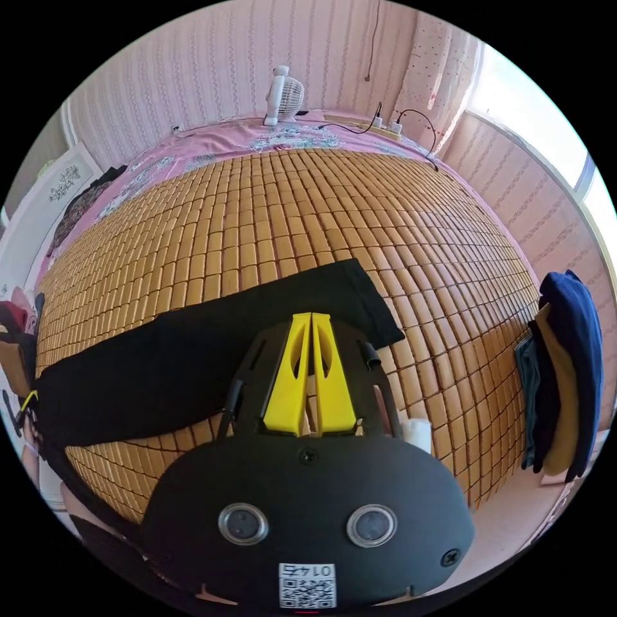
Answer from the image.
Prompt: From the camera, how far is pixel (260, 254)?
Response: It's 21.4cm away.

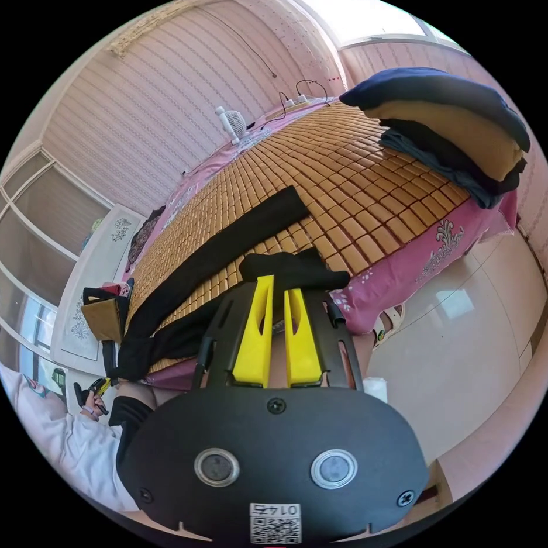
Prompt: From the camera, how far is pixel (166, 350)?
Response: It's 30.8cm away.

